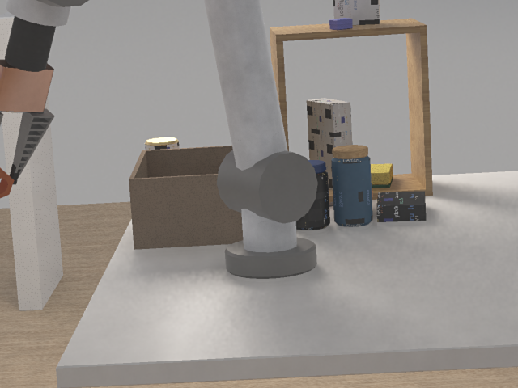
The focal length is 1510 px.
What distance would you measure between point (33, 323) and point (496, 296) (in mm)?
3444

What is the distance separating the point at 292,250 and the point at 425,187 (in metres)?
0.600

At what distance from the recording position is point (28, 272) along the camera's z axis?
5.509 m

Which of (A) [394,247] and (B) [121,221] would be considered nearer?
(A) [394,247]

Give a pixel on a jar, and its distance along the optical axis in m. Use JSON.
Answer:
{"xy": [351, 186], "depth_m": 2.603}

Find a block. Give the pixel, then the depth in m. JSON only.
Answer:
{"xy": [341, 23], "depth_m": 2.797}

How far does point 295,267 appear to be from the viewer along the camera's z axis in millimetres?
2302

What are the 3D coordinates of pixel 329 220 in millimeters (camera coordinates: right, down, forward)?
(123, 46, 2632)

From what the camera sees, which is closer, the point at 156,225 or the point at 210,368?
the point at 210,368

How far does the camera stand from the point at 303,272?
2.317 m

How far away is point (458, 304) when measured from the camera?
6.880 feet

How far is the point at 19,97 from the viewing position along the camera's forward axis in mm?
2026

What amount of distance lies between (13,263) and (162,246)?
152.32 inches

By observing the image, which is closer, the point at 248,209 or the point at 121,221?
the point at 248,209

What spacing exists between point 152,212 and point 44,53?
584 millimetres

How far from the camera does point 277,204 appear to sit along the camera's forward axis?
2.283m

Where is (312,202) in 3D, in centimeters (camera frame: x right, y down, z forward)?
(8.1, 1.3, 231.9)

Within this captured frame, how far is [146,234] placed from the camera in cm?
254.2

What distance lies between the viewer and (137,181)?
8.282 ft
